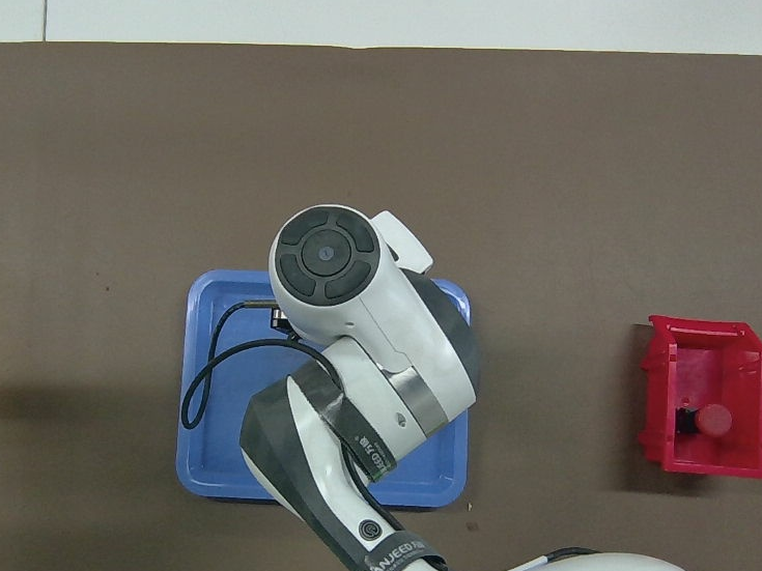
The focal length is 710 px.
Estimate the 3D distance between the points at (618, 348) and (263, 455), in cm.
55.2
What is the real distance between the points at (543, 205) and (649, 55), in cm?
23.9
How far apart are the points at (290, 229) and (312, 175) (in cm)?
45.5
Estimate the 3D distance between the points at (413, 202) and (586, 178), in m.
0.218
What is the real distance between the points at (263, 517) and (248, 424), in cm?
38.8
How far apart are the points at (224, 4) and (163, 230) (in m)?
0.304
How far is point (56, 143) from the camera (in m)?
0.886
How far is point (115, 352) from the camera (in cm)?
85.4
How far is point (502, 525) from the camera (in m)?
0.838
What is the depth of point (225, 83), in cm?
89.2
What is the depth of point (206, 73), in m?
0.892
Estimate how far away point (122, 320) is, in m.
0.867
